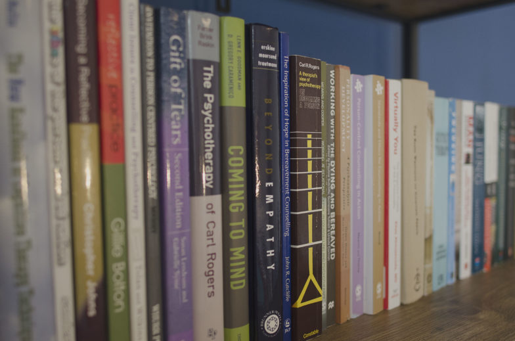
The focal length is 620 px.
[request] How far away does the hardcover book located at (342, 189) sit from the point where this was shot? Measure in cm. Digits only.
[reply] 55
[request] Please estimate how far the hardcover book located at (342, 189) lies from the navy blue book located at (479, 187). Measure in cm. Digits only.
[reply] 22
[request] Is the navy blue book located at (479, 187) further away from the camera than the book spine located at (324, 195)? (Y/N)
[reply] Y.
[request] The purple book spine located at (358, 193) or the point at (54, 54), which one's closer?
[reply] point at (54, 54)
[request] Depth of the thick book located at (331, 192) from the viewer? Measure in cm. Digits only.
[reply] 54
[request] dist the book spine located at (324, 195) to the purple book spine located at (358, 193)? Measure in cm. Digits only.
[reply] 4
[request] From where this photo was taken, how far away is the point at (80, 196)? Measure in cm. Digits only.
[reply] 42
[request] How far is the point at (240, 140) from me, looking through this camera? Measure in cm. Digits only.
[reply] 48
